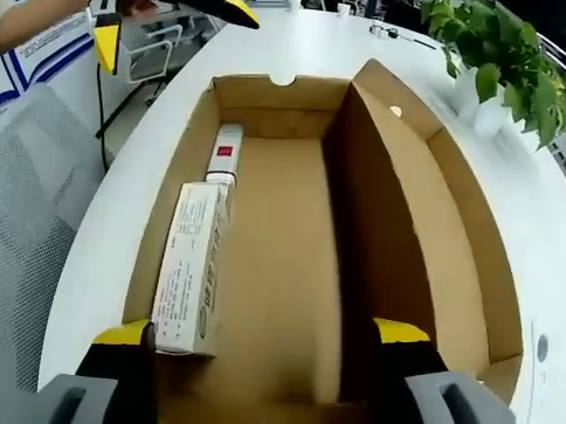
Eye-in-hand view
Measured from the camera, the white carton near column 190, row 266 is 135 mm away.
The straight-line distance between pixel column 460, row 133 and the white carton near column 190, row 266 is 493 mm.
The camera's distance to pixel column 337, row 111 is greater than its distance to pixel column 401, row 194 by 118 mm.
